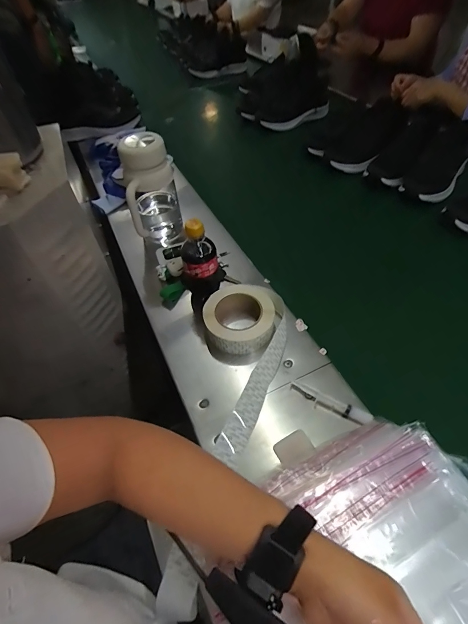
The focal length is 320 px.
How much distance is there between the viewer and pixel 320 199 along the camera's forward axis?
0.923m

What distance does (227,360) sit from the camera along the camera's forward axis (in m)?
0.552

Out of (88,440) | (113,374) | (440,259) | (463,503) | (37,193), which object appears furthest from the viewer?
(113,374)

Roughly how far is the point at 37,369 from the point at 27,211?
13.69 inches

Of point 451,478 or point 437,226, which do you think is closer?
point 451,478

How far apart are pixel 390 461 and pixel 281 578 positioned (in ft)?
0.610

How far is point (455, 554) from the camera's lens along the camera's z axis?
0.312m

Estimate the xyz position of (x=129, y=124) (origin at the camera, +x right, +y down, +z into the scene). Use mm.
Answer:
(-350, -628, 1069)

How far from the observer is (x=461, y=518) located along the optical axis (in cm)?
33.0

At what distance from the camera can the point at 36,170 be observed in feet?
2.025

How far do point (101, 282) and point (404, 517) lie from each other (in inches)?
27.07

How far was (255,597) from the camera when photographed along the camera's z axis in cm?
25.4

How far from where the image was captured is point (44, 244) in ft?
1.879

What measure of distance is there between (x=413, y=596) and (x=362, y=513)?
2.86 inches

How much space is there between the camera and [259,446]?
1.444ft

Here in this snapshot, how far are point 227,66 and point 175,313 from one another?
121.9cm

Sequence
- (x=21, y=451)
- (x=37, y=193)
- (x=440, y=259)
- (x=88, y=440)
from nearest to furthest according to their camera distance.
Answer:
1. (x=21, y=451)
2. (x=88, y=440)
3. (x=37, y=193)
4. (x=440, y=259)

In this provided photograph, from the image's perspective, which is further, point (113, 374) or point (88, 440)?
point (113, 374)

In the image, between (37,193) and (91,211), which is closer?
(37,193)

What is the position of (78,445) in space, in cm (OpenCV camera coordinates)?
(-13.3, 11.4, 27.4)

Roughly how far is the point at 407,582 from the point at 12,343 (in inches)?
27.57

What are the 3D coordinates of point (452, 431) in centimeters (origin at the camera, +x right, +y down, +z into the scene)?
(50.6, 27.6, 74.0)

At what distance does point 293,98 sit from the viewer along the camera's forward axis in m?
1.081
